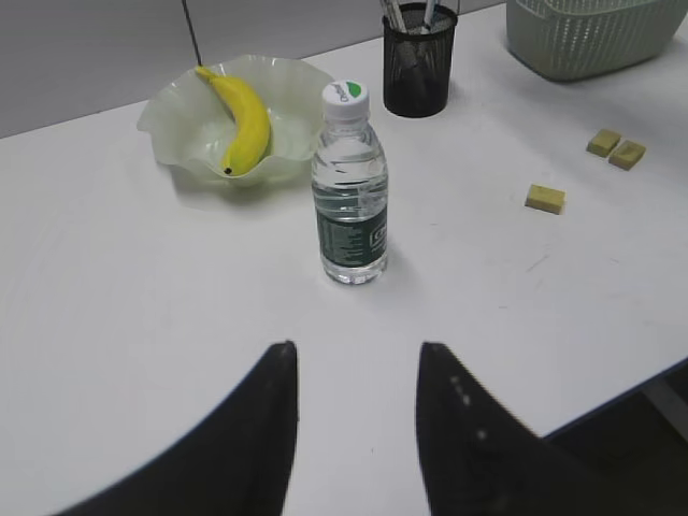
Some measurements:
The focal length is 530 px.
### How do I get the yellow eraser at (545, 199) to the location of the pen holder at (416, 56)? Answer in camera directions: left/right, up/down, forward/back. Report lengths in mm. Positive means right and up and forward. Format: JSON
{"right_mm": -111, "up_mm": 159, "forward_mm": 73}

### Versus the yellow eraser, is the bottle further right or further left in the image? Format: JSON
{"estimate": "left"}

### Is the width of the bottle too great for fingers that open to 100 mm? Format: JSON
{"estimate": false}

